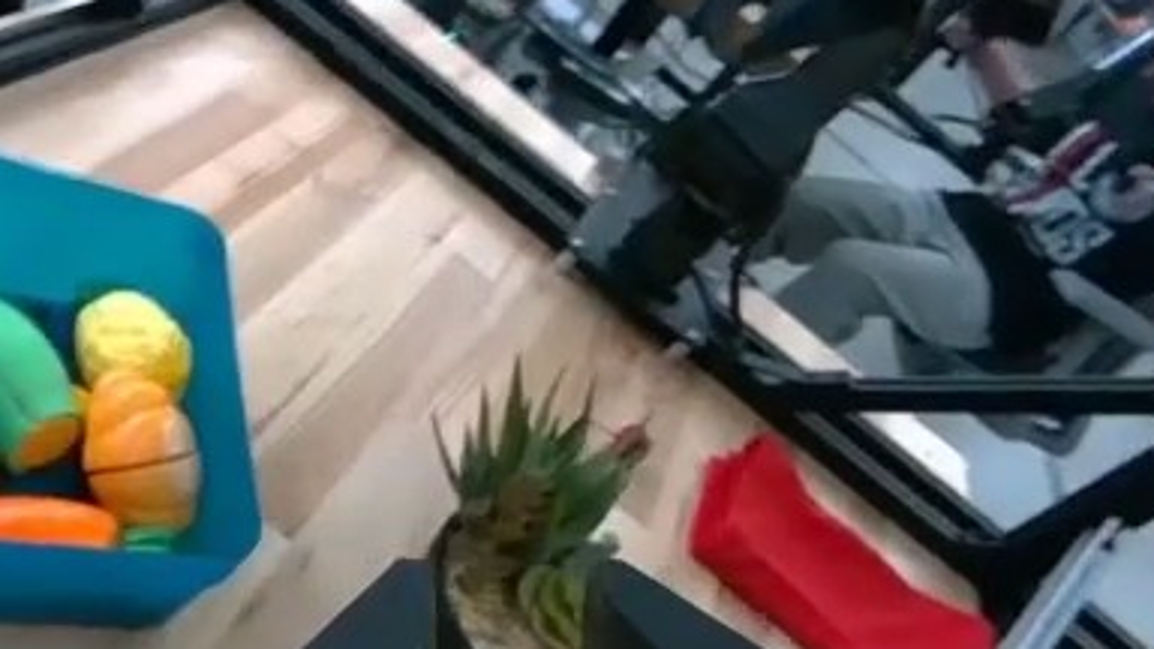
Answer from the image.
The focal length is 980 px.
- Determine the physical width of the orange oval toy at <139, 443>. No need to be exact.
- 4 centimeters
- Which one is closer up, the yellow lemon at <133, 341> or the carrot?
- The carrot
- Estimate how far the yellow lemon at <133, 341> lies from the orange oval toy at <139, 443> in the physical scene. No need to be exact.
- 5 centimeters
